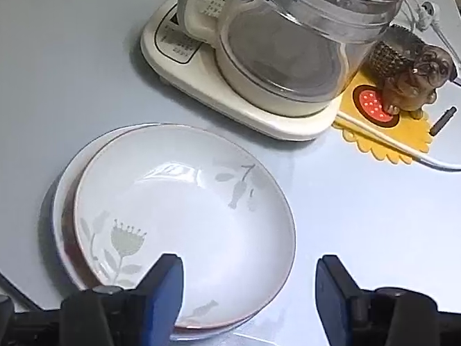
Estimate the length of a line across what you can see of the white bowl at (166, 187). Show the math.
Real size ≈ 18.5 cm
Opposite edges: (86, 168), (286, 279)
Apparent size = √((286 − 86)² + (279 − 168)²) = 229 px
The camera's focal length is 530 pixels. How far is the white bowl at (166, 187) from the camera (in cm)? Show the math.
Distance from the camera = focal length × real size ÷ apparent size = 530 × 18.5 ÷ 229 = 42.8 cm
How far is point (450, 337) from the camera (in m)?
0.095
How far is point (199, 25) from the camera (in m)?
0.532
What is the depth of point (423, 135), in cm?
67.8
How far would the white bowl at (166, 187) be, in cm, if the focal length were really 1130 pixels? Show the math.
Distance from the camera = focal length × real size ÷ apparent size = 1130 × 18.5 ÷ 229 = 91.3 cm
